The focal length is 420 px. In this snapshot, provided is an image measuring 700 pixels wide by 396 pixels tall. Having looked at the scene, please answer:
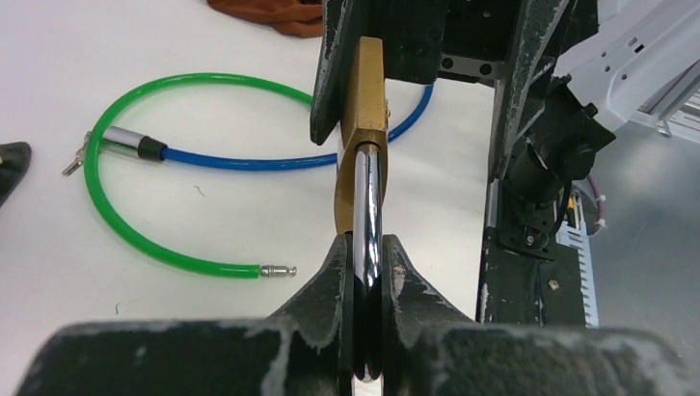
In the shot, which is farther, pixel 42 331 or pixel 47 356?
pixel 42 331

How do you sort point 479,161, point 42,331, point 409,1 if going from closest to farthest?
1. point 409,1
2. point 42,331
3. point 479,161

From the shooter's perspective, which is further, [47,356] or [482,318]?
[482,318]

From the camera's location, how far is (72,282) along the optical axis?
365 millimetres

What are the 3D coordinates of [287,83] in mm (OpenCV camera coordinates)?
(-84, -157, 574)

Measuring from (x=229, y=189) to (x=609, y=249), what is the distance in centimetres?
45.1

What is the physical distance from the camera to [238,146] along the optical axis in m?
0.489

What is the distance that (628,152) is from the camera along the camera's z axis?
615 mm

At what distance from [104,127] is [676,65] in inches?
22.15

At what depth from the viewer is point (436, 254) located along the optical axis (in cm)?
44.4

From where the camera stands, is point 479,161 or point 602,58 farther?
point 479,161

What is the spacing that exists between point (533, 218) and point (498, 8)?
0.341m

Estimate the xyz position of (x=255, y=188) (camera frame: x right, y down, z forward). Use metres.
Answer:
(-0.101, -0.011, 0.457)

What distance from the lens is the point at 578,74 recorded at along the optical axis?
1.296 feet

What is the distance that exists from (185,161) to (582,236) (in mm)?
469

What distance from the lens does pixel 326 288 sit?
9.5 cm

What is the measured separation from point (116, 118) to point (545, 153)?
0.473m

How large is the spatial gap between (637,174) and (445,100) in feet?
0.999

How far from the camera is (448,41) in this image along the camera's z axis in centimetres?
20.7

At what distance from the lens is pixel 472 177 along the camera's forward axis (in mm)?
526

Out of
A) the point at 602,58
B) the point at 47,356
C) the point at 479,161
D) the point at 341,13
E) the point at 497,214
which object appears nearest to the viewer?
the point at 47,356

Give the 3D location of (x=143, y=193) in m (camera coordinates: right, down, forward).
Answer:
(-0.207, -0.005, 0.430)

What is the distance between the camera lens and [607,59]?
0.375m
